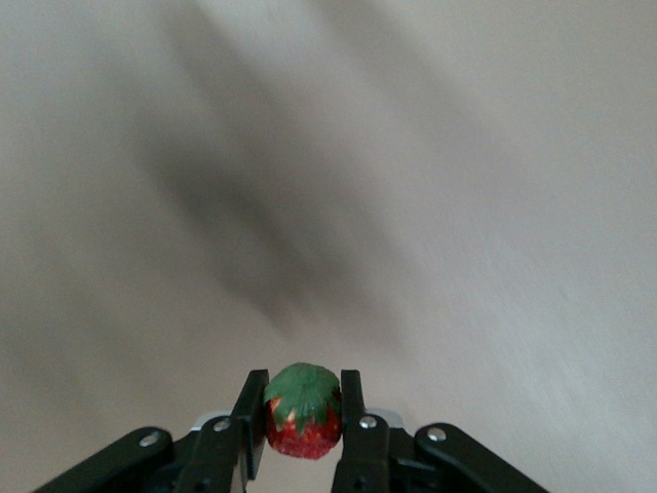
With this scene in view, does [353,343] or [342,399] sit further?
[353,343]

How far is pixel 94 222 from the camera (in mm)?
259

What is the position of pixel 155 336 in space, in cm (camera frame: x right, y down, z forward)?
(-11.2, 5.6, 25.1)

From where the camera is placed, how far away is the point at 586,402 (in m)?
0.210

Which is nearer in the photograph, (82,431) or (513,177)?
(513,177)

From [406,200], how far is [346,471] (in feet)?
0.536

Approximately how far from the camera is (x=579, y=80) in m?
0.212

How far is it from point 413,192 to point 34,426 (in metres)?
0.291

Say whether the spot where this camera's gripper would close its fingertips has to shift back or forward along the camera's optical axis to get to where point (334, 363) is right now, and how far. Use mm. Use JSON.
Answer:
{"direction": "forward", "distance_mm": 69}

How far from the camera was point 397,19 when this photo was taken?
22.8 cm

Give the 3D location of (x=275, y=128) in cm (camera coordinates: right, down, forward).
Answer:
(-3.3, -7.2, 23.9)

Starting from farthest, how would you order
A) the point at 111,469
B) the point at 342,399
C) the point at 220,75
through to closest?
the point at 220,75
the point at 342,399
the point at 111,469

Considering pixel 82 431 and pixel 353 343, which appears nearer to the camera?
pixel 353 343

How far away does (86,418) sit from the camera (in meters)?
0.258

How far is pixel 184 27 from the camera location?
251 millimetres

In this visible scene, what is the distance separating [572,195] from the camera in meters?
0.212

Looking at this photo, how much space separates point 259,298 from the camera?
24.0 cm

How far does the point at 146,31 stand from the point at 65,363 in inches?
8.83

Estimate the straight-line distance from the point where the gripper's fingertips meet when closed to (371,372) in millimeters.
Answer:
75

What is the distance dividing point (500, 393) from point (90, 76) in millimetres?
322

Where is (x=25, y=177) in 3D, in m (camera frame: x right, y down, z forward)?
(-0.209, -0.048, 0.268)

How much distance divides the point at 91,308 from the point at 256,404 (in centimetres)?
18.2

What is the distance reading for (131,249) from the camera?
0.837ft

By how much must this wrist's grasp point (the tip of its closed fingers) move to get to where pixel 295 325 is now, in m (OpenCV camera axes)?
(-0.011, -0.014, 0.073)

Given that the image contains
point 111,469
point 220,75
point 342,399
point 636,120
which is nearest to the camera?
point 111,469

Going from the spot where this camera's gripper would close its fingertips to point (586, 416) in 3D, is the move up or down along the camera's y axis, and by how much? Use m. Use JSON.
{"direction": "down", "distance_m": 0.030}

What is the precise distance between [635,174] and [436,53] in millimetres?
124
